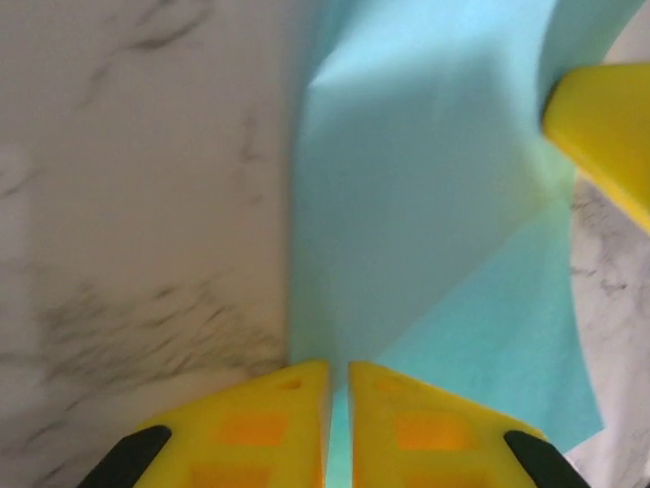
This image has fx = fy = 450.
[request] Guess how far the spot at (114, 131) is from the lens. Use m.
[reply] It's roughly 0.055 meters from the lens.
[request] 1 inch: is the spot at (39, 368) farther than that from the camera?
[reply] yes
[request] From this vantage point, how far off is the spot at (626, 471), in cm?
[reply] 31.6 centimeters from the camera.
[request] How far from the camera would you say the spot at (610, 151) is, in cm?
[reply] Estimated at 9.7 centimeters.
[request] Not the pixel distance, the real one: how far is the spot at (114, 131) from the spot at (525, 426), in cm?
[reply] About 7.0 centimeters.
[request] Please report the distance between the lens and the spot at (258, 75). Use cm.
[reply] I'd say 6.4 centimeters.
